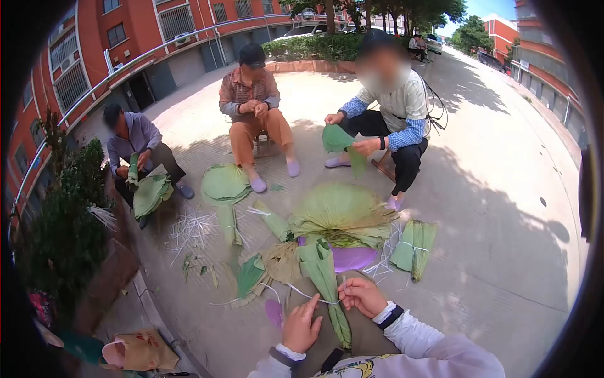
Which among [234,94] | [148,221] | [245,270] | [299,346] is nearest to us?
[299,346]

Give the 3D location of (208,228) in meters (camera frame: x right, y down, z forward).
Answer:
(-0.657, 0.247, 1.272)

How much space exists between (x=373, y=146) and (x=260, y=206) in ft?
2.681

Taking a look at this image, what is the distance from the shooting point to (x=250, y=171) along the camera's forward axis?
54.61 inches

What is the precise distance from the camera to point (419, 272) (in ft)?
2.647

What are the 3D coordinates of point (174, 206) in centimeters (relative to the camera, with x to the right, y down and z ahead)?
(-109.8, 10.9, 144.4)

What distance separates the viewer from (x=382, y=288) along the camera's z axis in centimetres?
80.4

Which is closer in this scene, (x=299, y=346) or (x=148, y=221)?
(x=299, y=346)

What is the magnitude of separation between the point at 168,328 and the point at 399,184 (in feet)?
5.170

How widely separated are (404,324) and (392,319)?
0.035 m

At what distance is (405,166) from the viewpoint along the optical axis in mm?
862

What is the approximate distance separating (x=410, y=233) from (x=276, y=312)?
33.71 inches

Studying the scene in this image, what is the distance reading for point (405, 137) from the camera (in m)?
0.796

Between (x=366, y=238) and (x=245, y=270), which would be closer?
(x=366, y=238)

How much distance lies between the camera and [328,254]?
0.470 metres

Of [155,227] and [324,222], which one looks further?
[155,227]

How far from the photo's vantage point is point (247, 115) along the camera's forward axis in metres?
1.431

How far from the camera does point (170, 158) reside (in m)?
1.405

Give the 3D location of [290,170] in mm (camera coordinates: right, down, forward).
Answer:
(-69, -183, 1514)

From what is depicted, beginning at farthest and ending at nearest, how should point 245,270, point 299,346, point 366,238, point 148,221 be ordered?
point 148,221 → point 245,270 → point 366,238 → point 299,346

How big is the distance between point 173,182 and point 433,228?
6.844 feet

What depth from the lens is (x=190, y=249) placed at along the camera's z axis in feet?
3.855

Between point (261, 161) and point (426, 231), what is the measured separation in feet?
4.615
